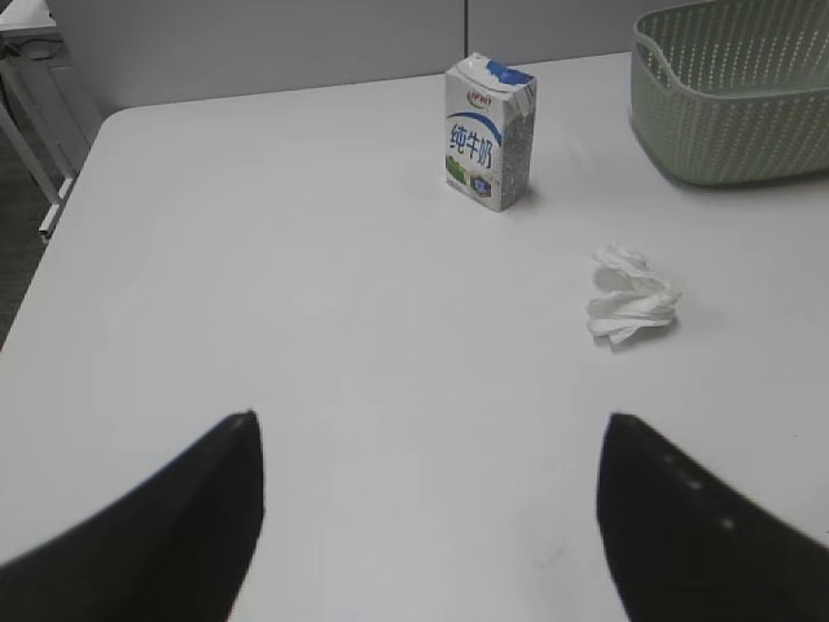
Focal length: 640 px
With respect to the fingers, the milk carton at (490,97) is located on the right.
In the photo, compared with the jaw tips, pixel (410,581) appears lower.
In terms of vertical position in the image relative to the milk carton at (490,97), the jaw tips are further down.
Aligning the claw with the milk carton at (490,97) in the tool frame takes 0.048 meters right and 0.038 meters up.
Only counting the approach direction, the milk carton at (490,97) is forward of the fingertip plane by 0.367 meters.
